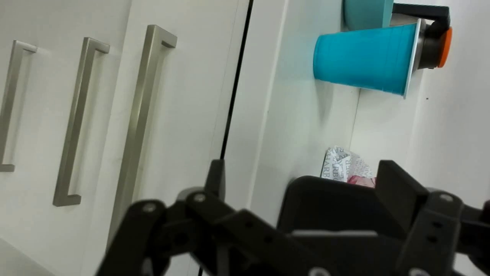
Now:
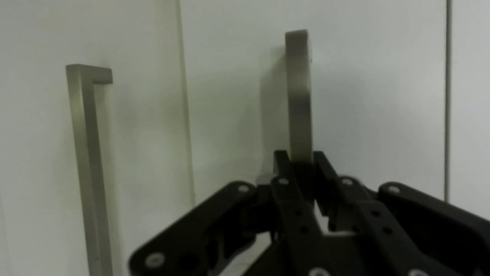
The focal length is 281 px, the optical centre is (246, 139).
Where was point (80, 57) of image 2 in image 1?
[97, 36]
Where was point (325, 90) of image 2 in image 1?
[187, 67]
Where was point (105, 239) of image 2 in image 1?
[76, 137]
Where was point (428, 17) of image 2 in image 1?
[236, 36]
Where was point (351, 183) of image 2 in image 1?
on the gripper
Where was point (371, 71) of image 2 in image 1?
[208, 60]
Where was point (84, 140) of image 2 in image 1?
[80, 78]
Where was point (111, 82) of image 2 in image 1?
[106, 52]
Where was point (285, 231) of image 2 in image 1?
on the gripper
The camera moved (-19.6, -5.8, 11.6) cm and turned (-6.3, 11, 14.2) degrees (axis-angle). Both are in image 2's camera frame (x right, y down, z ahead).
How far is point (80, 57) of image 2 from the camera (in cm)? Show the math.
Same point in image 1: (97, 36)
Lens distortion: small
Corrected for the turn = (97, 36) rotated by (6.3, -11, -14.2) degrees = (-21, 37)
Disparity in x = -21 - 80 = -101 px
Pixels from centre = -21 - 246 = -267 px
Depth = (focal length × move right - pixels from centre × move ahead) / disparity = (281 × (-19.6) - (-267) × 11.6) / (-101) = (-5507.6 - (-3097.2)) / (-101) = -2410.4 / (-101) = 23.9 cm
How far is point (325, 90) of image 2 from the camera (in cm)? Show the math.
Same point in image 1: (187, 67)
Lens distortion: small
Corrected for the turn = (187, 67) rotated by (6.3, -11, -14.2) degrees = (103, 53)
Disparity in x = 103 - 325 = -222 px
Pixels from centre = 103 - 246 = -143 px
Depth = (focal length × move right - pixels from centre × move ahead) / disparity = (281 × (-19.6) - (-143) × 11.6) / (-222) = (-5507.6 - (-1658.8)) / (-222) = -3848.8 / (-222) = 17.3 cm
